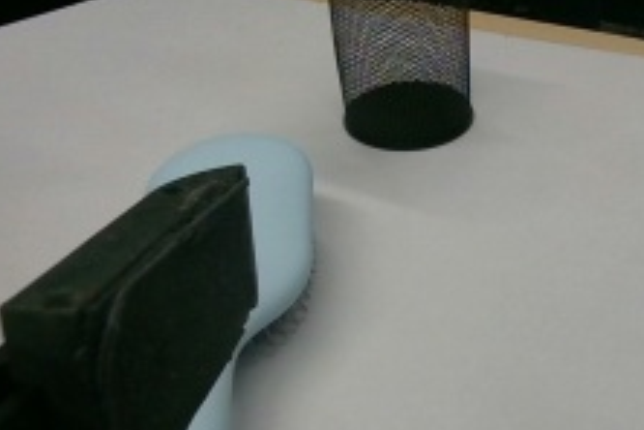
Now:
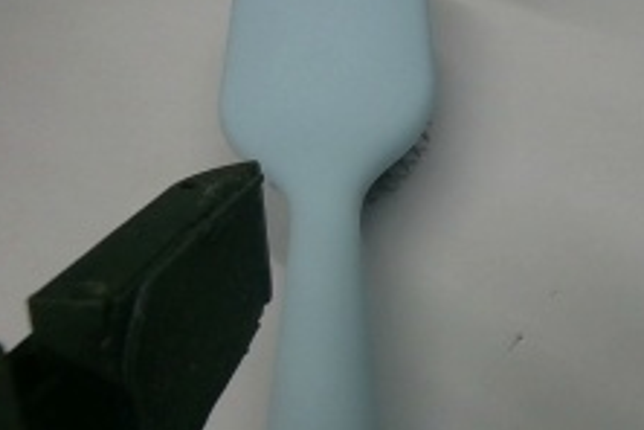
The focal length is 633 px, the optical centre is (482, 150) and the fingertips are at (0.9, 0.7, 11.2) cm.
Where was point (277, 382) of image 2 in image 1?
out of view
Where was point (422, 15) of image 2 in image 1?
[306, 204]
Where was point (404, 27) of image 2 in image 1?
[288, 212]
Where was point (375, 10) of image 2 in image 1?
[264, 199]
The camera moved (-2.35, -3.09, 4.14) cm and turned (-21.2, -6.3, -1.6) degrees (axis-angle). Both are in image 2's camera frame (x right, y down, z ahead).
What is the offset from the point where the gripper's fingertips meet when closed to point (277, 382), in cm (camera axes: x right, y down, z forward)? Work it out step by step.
In image 1: out of view, so can't triangulate
Estimated depth: about 15.6 cm
Right of the camera = (x - centre x) * depth / focal length = (277 - 482) * 15.6 / 633 = -5.1 cm
Down from the camera = (y - centre y) * depth / focal length = (382 - 150) * 15.6 / 633 = 5.7 cm
From the fingertips = (right, down, depth) - fingertips = (-5.1, 5.7, 15.6) - (0.9, 0.7, 11.2) = (-6.0, 5.0, 4.4) cm
If I closed now, would that point be between the fingertips? no
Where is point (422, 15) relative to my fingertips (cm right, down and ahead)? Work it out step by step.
In image 1: (306, 204)
Lens distortion: small
Corrected for the turn = (306, 204) rotated by (21.2, 6.3, 1.6) degrees = (376, -38)
Parallax in y = -38 - 15 = -53 px
Pixels from centre = -38 - 150 = -188 px
Depth = (focal length * move down - pixels from centre * move ahead) / parallax = (633 * (-3.09) - (-188) * 4.14) / (-53) = (-1955.97 - (-778.32)) / (-53) = -1177.65 / (-53) = 22.2 cm
Right of the camera = (x - centre x) * depth / focal length = (422 - 482) * 22.2 / 633 = -2.1 cm
Down from the camera = (y - centre y) * depth / focal length = (15 - 150) * 22.2 / 633 = -4.7 cm
From the fingertips = (right, down, depth) - fingertips = (-2.1, -4.7, 22.2) - (0.9, 0.7, 11.2) = (-3.0, -5.4, 11.0) cm
If I closed now, would that point be between the fingertips? no
